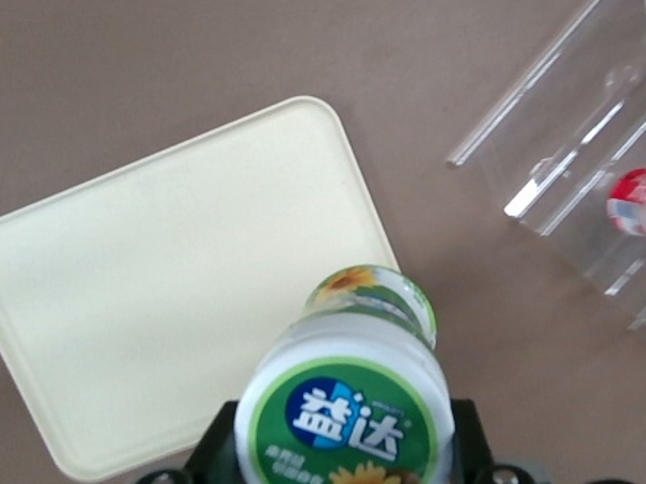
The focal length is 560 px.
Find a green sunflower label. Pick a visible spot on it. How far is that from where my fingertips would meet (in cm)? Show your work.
Where the fingertips would meet: at (353, 421), depth ≈ 15.5 cm
Green sunflower label: at (344, 449), depth ≈ 13.5 cm
Ahead = object depth - fingertip depth = 13.5 - 15.5 = -2.0 cm
Right of the fingertips ≈ -0.1 cm
Down from the fingertips ≈ 0.0 cm
Total distance = √(ahead² + right² + down²) = √((-2.0)² + (-0.1)² + 0.0²) = 2.0 cm
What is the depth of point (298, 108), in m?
0.506
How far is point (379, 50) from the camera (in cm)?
50.2
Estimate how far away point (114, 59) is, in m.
0.505
